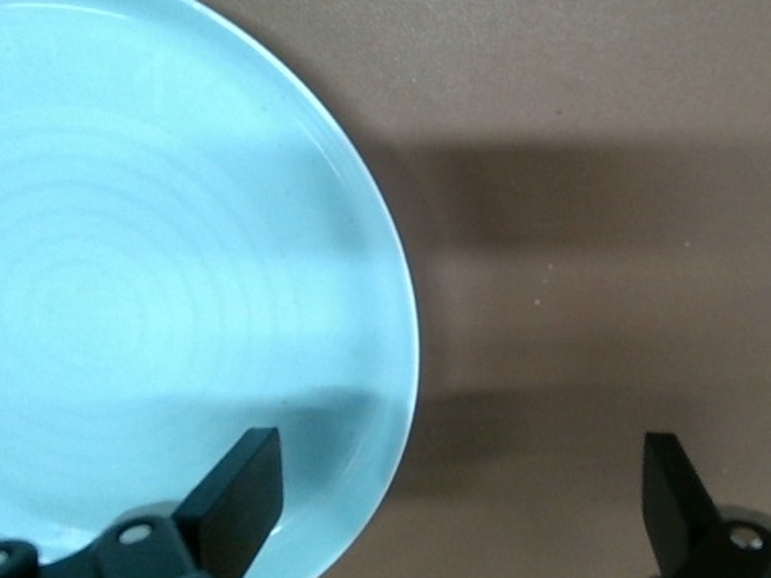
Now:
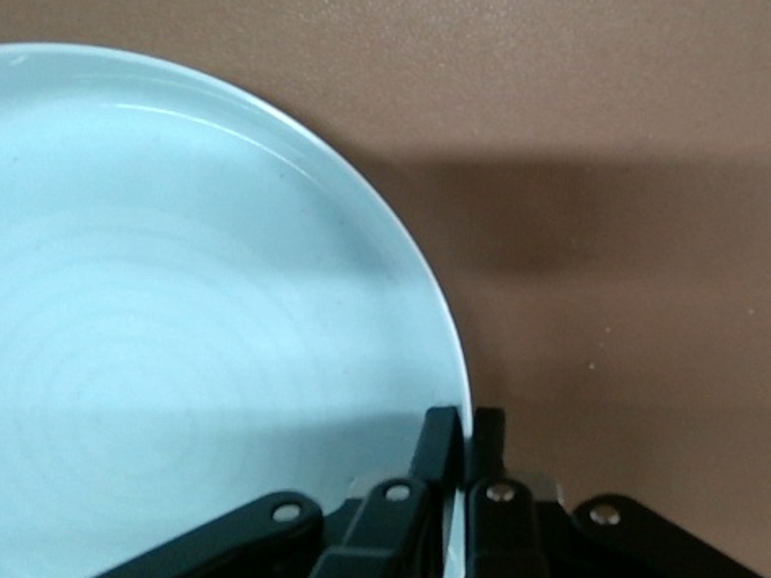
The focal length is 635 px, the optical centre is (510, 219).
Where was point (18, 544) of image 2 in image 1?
[12, 484]
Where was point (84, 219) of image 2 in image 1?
[49, 177]
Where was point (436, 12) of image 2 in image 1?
out of view
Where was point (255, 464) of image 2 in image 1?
[225, 404]
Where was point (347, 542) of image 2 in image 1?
on the gripper
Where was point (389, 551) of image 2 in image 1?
on the gripper
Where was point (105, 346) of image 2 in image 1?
[78, 297]
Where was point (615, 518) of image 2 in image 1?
on the gripper
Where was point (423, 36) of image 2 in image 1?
out of view
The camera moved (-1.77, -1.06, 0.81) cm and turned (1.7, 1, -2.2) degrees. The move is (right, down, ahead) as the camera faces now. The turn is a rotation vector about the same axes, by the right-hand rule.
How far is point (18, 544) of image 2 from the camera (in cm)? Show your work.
In image 1: (12, 484)
Lens distortion: small
Corrected for the turn = (12, 484) rotated by (-1.7, -1, 2.2) degrees = (-23, 490)
Shift in y = 490 - 544 = -54 px
Pixels from centre = 490 - 219 = 271 px
Depth = (focal length · move down - pixels from centre · move ahead) / shift = (635 · (-1.06) - 271 · 0.81) / (-54) = (-673.1 - 219.51) / (-54) = -892.61 / (-54) = 16.5 cm
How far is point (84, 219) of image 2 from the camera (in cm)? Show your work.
In image 1: (49, 177)
Lens distortion: small
Corrected for the turn = (49, 177) rotated by (-1.7, -1, 2.2) degrees = (34, 177)
Shift in x = 34 - 84 = -50 px
Pixels from centre = 34 - 510 = -476 px
Depth = (focal length · move right - pixels from centre · move ahead) / shift = (635 · (-1.77) - (-476) · 0.81) / (-50) = (-1123.95 - (-385.56)) / (-50) = -738.39 / (-50) = 14.8 cm
